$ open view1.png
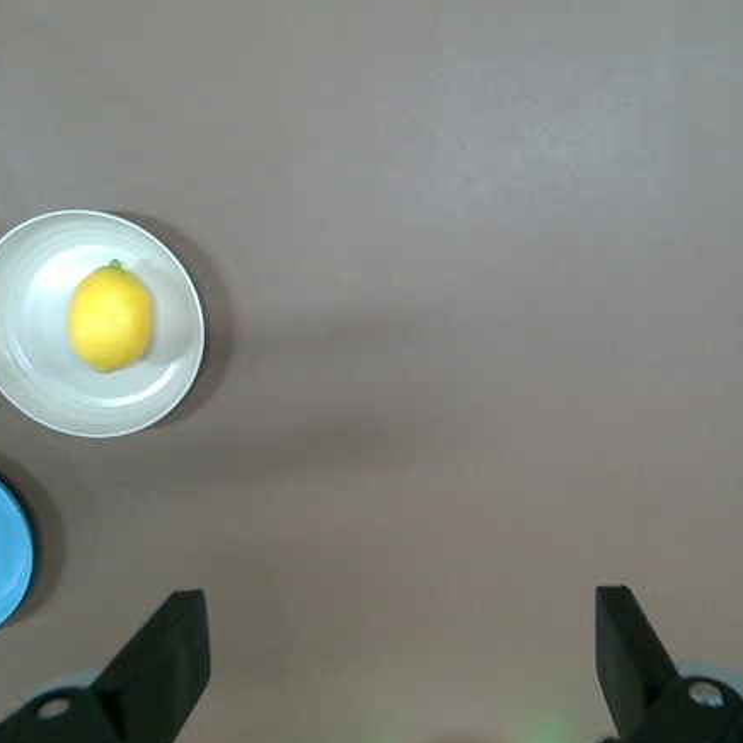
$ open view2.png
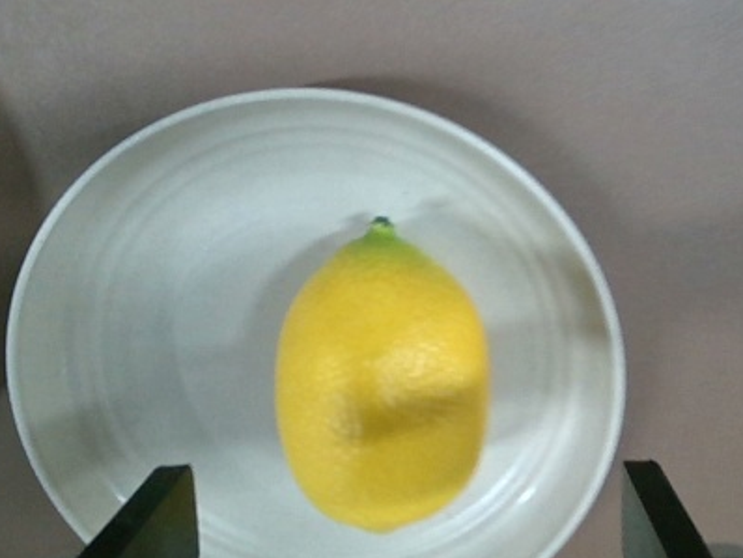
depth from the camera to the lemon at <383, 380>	192 millimeters.
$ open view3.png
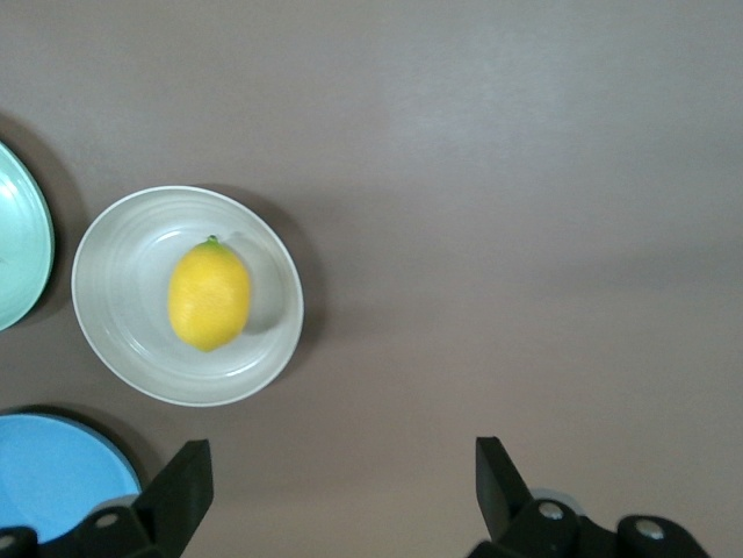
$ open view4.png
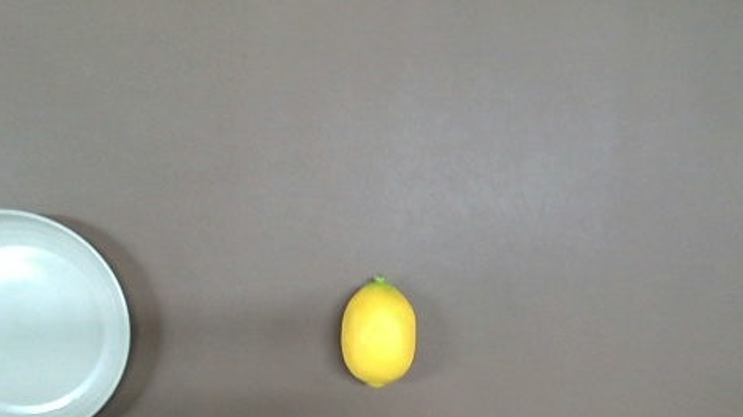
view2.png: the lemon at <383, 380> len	91 millimeters.
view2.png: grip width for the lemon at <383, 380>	60 millimeters.
